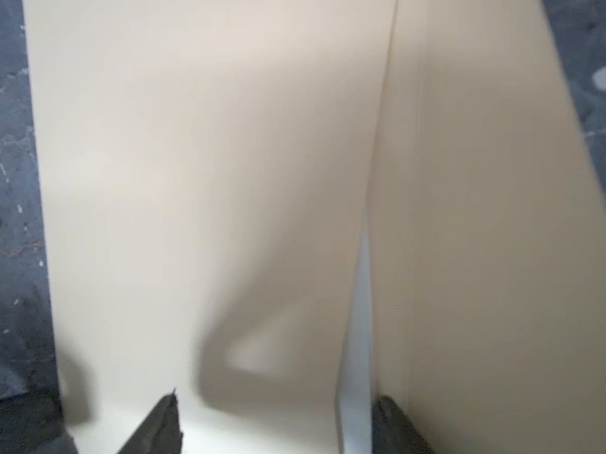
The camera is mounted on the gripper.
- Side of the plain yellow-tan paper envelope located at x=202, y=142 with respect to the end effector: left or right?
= left
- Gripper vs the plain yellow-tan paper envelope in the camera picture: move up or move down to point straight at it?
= up
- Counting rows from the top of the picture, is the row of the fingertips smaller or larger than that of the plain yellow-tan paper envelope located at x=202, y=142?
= larger
